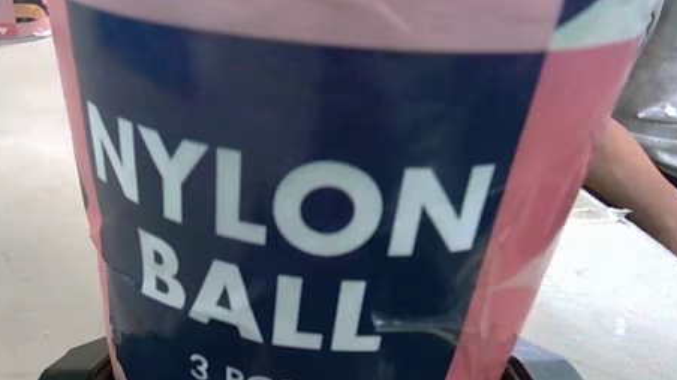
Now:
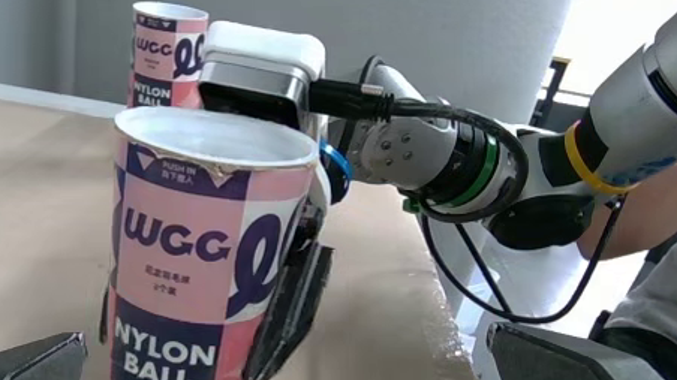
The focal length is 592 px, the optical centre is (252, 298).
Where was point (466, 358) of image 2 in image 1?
hidden
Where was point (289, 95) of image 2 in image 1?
out of view
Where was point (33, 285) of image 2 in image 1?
out of view
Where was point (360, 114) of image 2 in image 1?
out of view
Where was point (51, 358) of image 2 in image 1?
on the gripper
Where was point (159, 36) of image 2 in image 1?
out of view
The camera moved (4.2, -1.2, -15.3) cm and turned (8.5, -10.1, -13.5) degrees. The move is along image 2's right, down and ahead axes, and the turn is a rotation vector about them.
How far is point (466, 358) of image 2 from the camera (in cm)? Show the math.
In image 1: hidden, so can't triangulate
Estimated depth ~ 37.5 cm
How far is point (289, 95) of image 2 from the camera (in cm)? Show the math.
In image 1: out of view, so can't triangulate
Estimated depth ~ 22.8 cm
